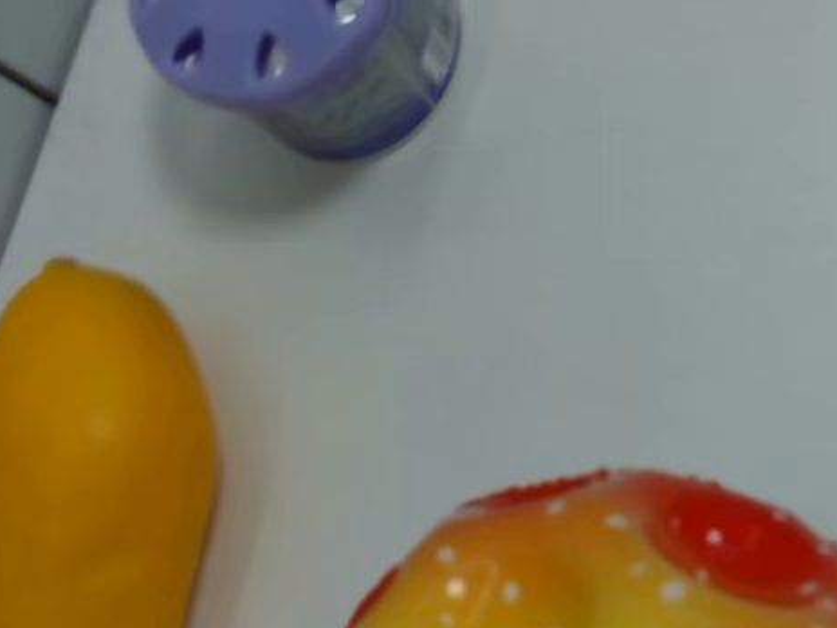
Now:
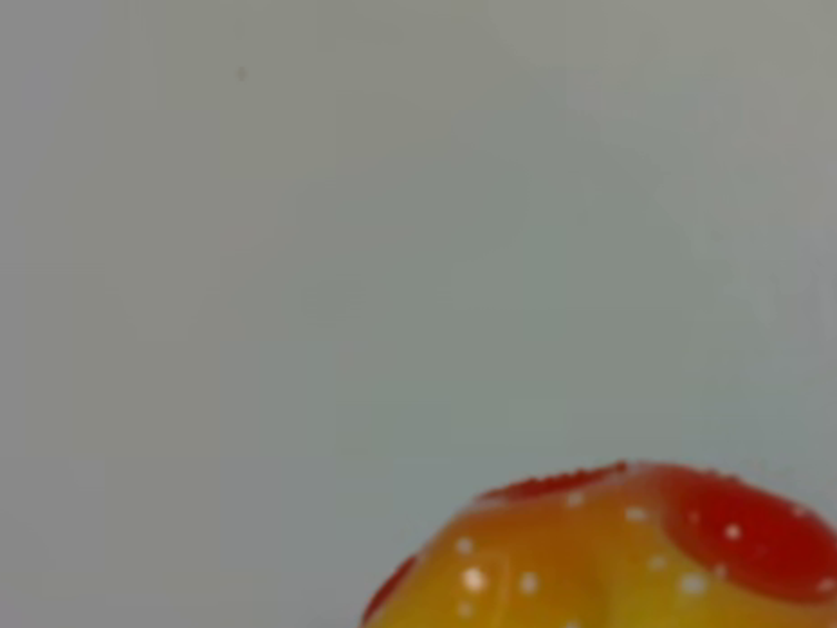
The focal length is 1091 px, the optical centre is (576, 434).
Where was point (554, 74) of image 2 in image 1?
out of view
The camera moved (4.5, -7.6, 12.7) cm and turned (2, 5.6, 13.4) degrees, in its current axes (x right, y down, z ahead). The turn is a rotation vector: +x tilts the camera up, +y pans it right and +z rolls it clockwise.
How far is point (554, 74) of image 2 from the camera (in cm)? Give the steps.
Match in image 1: out of view, so can't triangulate
Estimated depth ≈ 16.6 cm
